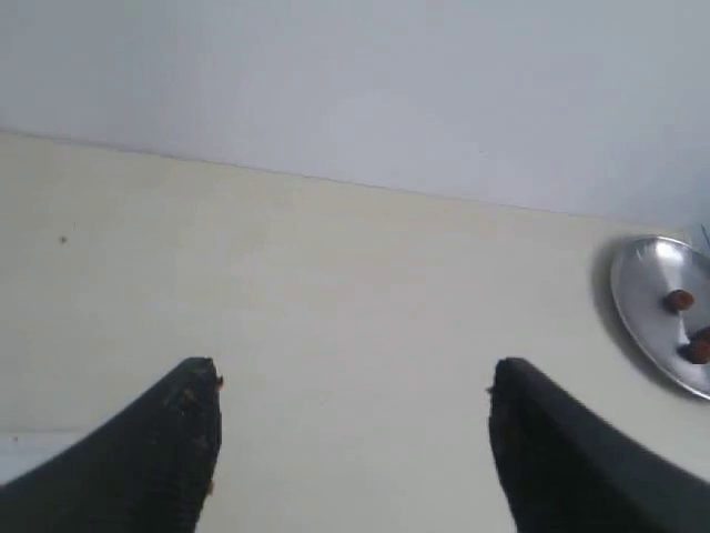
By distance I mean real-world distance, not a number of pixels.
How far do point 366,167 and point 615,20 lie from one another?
0.842 ft

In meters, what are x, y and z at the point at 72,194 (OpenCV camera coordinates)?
(-0.251, -0.045, 0.493)

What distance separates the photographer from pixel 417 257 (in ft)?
1.866

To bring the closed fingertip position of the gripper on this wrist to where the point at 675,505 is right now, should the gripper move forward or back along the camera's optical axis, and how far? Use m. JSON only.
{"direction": "back", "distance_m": 0.054}

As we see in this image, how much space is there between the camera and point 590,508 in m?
0.077

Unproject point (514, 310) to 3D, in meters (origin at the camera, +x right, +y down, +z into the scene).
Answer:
(0.167, 0.067, 0.567)

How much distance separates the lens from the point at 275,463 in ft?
1.379

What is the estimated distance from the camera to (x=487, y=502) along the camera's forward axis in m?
0.453

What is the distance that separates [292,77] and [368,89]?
0.068 meters

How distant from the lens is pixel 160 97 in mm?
479

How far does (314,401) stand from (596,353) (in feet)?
1.000

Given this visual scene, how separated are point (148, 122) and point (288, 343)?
0.240 m

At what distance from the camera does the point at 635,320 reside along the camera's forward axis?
601mm

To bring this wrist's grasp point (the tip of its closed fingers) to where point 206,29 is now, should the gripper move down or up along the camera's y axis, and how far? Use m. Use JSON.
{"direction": "up", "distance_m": 0.198}

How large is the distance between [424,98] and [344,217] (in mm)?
147

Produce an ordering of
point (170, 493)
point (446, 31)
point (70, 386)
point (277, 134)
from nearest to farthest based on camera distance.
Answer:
point (170, 493) → point (70, 386) → point (446, 31) → point (277, 134)

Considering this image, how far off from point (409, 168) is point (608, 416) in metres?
0.313

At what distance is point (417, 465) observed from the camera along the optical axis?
0.452 metres

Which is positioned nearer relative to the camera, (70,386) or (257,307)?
(70,386)

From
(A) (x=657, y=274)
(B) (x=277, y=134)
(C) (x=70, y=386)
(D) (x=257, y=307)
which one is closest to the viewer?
(C) (x=70, y=386)

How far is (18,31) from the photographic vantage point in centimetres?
41.1

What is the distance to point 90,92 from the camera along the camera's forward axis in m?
0.469

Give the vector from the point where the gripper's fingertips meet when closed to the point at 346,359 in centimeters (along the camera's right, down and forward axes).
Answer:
(-0.7, 6.7, 36.3)

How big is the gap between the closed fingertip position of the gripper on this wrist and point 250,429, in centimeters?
33.7

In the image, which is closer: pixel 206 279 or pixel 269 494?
pixel 269 494

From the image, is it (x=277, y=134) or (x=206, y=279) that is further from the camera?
(x=277, y=134)

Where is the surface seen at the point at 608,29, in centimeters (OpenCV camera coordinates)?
(20.6, -17.4, 44.6)
